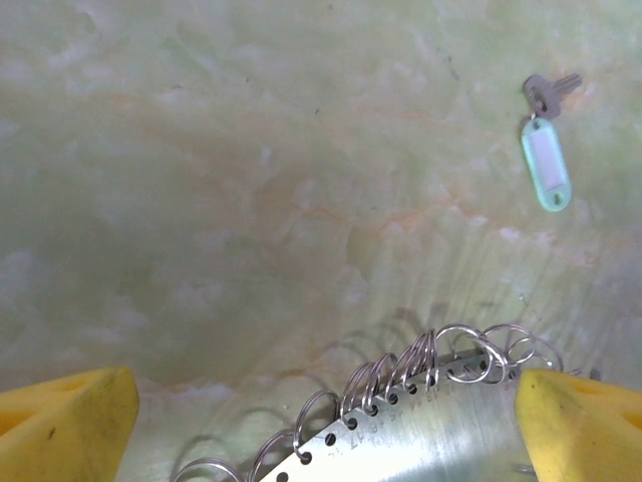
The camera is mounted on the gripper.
Measure the straight-line distance from the pale green tag near <547, 161> to point <52, 460>. Tell me briefly.
Just about 22.3 cm.
So how far away from us is the pale green tag near <547, 161> in this picture? Answer in a sentence.
The pale green tag near <547, 161> sits about 20.0 cm away.
From this vantage point, how far off is point <31, 304>? Tell me briefly.
Maybe 10.8 cm.
How much more depth does point <398, 323> have than point <23, 356>? Tell me briefly.
Roughly 5.1 cm farther from the camera.
depth from camera for point <520, 86>
Answer in a sentence.
The depth is 20.6 cm.
Work out how far point <552, 355> is from the camera's viewpoint. Tell me briefly.
Roughly 19.1 cm.
Length of the straight line joining point <398, 323> and point <23, 356>? Answer in a sentence.
I get 12.2 cm.
